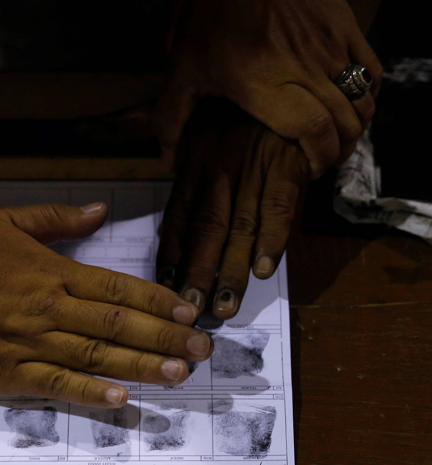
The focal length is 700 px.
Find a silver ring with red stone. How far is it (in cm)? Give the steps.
Location: (354, 81)
Edges: (341, 90), (368, 71)
Apparent size = √((368 - 341)² + (90 - 71)²) = 33 px
Physical size ≈ 1.9 cm
Distance = focal length × physical size / apparent size = 700 × 1.9 / 33 = 40.3 cm
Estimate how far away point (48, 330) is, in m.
0.357
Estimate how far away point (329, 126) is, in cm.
38.3
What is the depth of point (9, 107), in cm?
44.1
